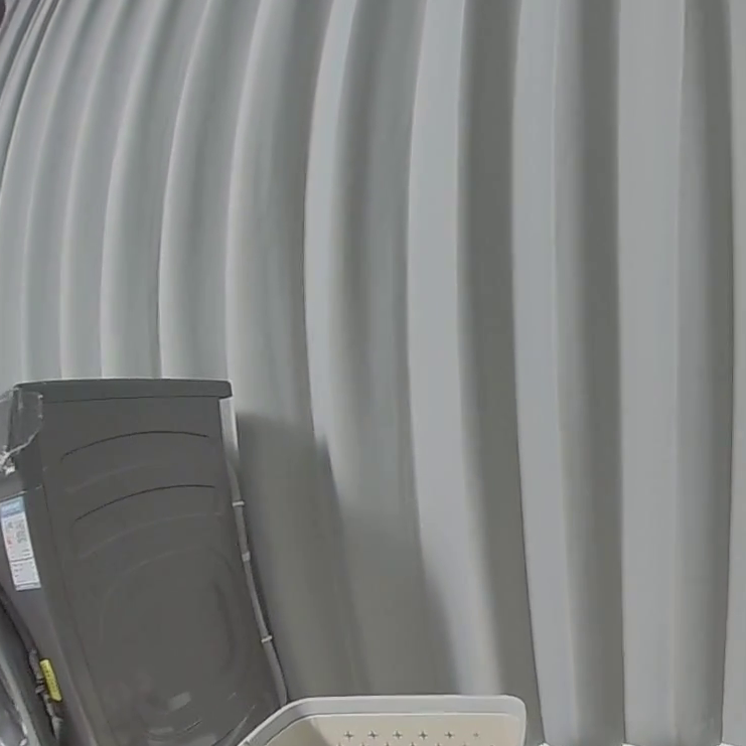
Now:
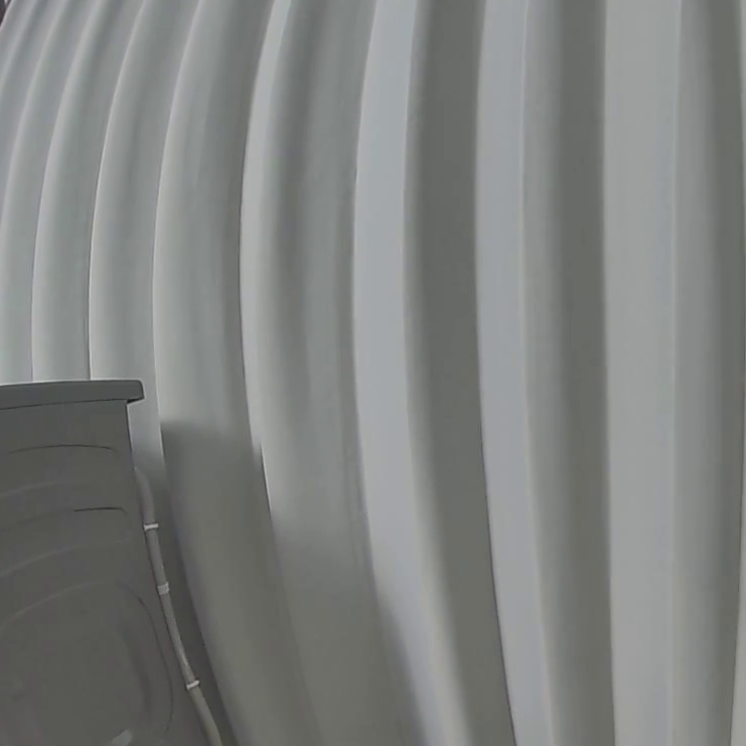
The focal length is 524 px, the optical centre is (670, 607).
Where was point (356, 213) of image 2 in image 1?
[411, 246]
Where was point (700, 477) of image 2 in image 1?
[696, 469]
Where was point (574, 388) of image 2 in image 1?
[595, 397]
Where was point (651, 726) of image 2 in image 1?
[656, 676]
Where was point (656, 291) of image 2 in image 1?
[661, 320]
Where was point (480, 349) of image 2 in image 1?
[518, 364]
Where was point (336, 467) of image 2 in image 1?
[394, 459]
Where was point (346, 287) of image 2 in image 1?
[403, 309]
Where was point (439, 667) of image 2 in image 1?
[480, 625]
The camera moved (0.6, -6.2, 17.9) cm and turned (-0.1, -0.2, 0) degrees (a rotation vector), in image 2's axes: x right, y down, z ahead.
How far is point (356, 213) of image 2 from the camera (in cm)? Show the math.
Match in image 1: (411, 246)
Lens distortion: too large to triangulate
Depth: about 61.6 cm
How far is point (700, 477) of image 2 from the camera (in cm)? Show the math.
Match in image 1: (696, 469)
Lens distortion: small
Without the rotation = (696, 469) rotated by (0.1, 0.2, 0) degrees = (698, 468)
Parallax in y = 468 - 477 = -9 px, too small to triangulate
Depth: about 72.5 cm
